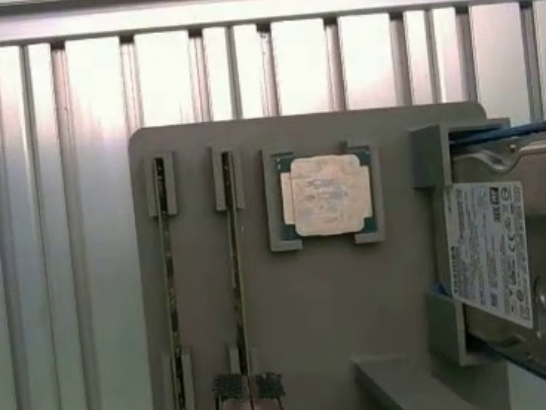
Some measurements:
**What distance is pixel (x=20, y=202) from the camera at?**
~32.2 cm

**Compared with the hard drive at (x=539, y=263), is the square silver processor at (x=325, y=195) closer to the camera?**
no

**distance camera pixel (x=309, y=376)**
~33.7 cm

**Work out how far pixel (x=270, y=349) is from the camera's viewpoint.**
~33.4 cm

